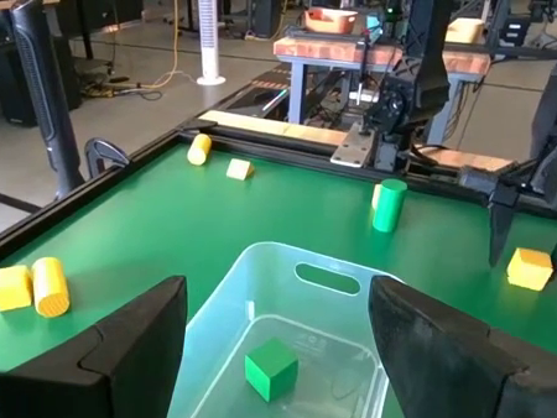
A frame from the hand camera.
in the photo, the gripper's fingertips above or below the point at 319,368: above
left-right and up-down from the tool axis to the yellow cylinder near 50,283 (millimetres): left by 199, down by 128
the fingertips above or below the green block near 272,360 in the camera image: above
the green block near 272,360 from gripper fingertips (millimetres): 212
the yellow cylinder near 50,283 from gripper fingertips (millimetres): 340
